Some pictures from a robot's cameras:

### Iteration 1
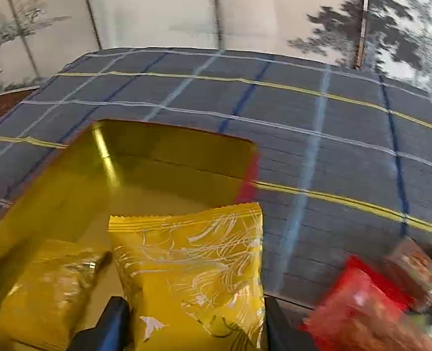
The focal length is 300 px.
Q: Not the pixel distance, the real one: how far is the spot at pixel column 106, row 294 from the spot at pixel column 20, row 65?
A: 163.0 centimeters
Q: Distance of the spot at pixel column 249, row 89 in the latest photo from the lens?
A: 43.3 centimeters
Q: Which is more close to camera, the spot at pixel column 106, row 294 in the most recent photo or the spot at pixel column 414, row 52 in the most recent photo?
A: The spot at pixel column 106, row 294 in the most recent photo

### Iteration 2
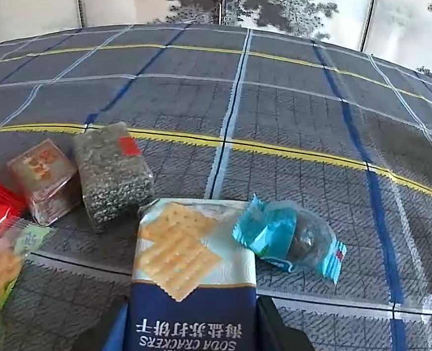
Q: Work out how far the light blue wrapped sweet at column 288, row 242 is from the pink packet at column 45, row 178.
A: 12.7 centimeters
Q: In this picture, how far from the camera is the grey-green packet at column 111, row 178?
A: 14.0 centimeters
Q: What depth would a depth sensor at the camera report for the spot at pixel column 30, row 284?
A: 12.0 centimeters

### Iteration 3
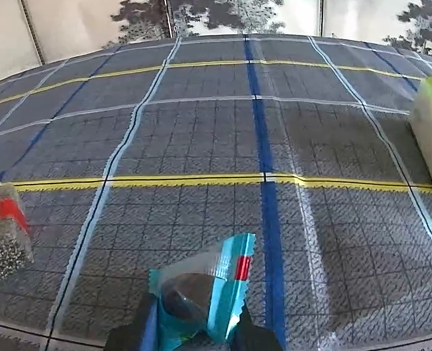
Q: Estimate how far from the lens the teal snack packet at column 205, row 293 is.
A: 9.8 centimeters
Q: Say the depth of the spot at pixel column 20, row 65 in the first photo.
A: 131.0 centimeters

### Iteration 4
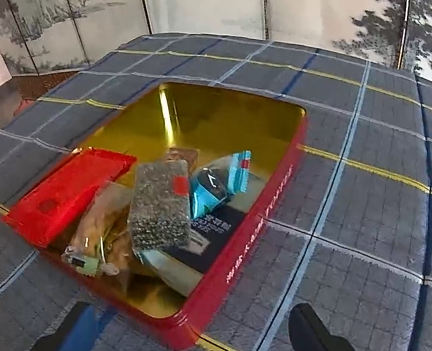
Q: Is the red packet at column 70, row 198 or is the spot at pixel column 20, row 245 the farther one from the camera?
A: The spot at pixel column 20, row 245
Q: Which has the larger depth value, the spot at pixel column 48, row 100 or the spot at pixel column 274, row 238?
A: The spot at pixel column 48, row 100
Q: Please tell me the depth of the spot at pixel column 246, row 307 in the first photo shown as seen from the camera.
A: 9.6 centimeters
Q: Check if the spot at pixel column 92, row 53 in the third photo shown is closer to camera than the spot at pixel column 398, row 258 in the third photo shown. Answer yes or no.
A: No
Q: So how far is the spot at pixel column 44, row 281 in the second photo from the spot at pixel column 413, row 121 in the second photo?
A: 36.1 centimeters
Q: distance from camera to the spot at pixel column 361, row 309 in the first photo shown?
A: 15.9 centimeters
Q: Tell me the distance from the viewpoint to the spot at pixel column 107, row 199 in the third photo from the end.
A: 13.9 centimeters
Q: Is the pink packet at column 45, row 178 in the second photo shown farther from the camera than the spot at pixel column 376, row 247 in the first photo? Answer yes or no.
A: No
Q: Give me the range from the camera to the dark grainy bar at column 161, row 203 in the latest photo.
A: 17.6 centimeters
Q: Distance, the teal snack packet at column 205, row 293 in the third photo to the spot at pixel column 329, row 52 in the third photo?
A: 40.4 centimeters
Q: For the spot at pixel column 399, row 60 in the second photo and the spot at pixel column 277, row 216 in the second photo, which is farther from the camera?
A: The spot at pixel column 399, row 60 in the second photo
